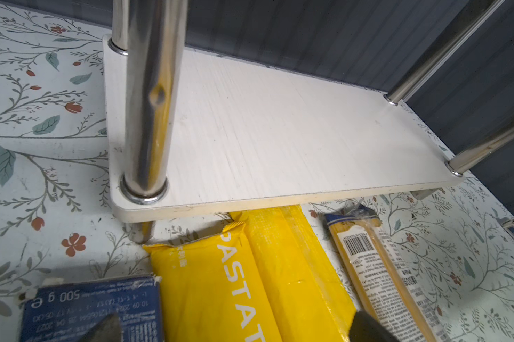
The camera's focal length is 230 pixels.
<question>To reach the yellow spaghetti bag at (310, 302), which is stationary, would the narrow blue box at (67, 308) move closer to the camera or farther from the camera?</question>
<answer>Farther.</answer>
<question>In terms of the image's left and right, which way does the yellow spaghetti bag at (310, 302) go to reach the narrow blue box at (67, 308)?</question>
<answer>Left.</answer>
